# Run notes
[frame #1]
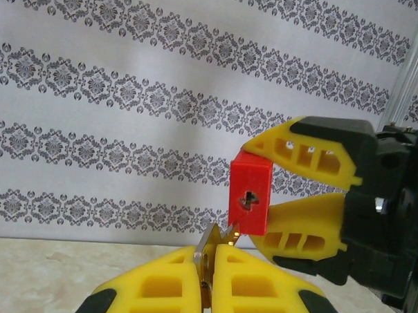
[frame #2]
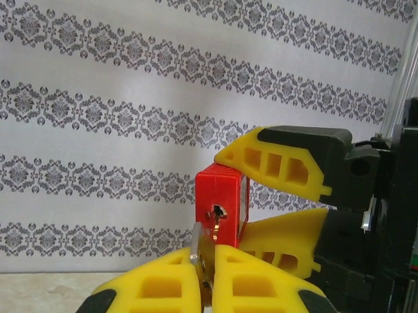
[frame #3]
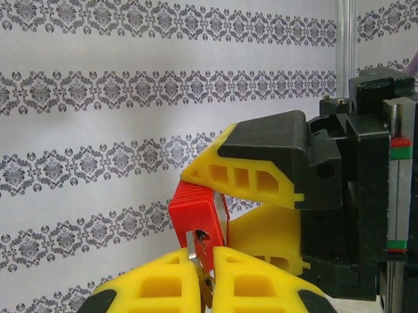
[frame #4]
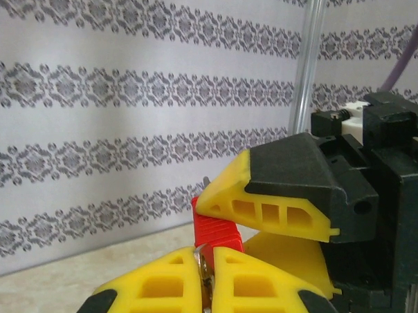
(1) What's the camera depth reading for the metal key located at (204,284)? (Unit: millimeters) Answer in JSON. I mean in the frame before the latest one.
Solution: {"result_mm": 77}
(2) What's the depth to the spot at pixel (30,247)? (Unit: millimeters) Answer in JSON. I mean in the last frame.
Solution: {"result_mm": 501}
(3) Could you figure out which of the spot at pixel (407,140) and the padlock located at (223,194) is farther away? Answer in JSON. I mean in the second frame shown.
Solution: {"result": "padlock located at (223,194)"}
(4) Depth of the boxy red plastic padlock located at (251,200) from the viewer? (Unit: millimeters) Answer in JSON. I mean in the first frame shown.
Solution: {"result_mm": 140}
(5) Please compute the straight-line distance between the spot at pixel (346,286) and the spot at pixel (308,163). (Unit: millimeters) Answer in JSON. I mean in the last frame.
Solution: {"result_mm": 53}
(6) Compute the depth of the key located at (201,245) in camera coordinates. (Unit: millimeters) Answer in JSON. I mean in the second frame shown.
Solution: {"result_mm": 84}
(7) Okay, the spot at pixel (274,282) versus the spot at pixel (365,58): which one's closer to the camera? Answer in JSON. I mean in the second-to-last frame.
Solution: {"result": "spot at pixel (274,282)"}
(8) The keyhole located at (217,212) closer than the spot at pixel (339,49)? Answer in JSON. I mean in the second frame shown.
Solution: {"result": true}
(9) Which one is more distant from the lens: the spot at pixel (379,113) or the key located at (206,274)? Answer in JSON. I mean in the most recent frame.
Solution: {"result": "spot at pixel (379,113)"}
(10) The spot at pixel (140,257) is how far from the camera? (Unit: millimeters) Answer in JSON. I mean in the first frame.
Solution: {"result_mm": 585}
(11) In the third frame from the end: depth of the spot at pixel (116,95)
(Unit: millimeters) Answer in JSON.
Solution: {"result_mm": 535}
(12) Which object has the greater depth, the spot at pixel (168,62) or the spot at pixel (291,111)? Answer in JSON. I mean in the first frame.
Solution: {"result": "spot at pixel (291,111)"}
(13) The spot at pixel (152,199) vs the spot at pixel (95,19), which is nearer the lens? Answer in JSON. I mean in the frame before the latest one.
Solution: {"result": "spot at pixel (95,19)"}
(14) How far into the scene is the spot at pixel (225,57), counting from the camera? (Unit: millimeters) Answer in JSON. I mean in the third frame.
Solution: {"result_mm": 620}
